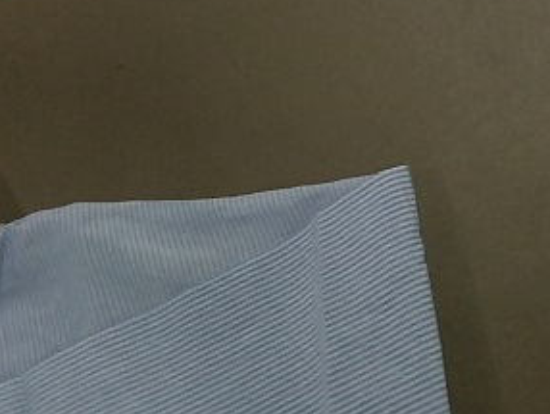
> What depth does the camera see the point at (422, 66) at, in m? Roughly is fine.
0.38
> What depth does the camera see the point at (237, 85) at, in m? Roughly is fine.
0.41
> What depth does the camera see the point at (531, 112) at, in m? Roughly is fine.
0.36
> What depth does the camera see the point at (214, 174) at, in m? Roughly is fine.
0.40
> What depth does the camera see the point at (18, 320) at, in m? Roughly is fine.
0.40
